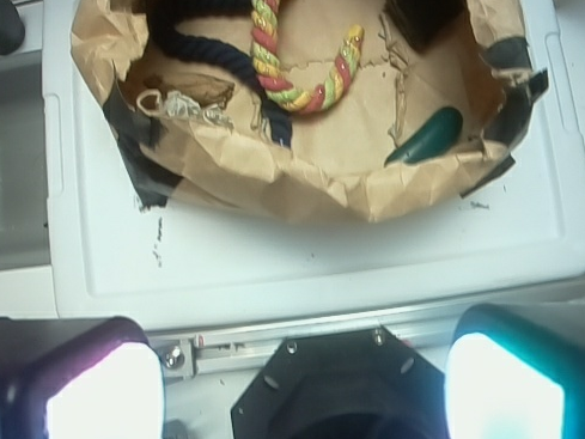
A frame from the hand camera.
Checking: how far is the point at (442, 2) from the point at (95, 256)? [millimeters]
Answer:
315 millimetres or so.
Which is more close to camera, the point at (517, 20) or the point at (236, 19)?
Answer:
The point at (517, 20) is closest.
Estimate how far the point at (401, 129) lies from the point at (517, 20) in the physical scene. [millimeters]
Answer:
Roughly 109 millimetres.
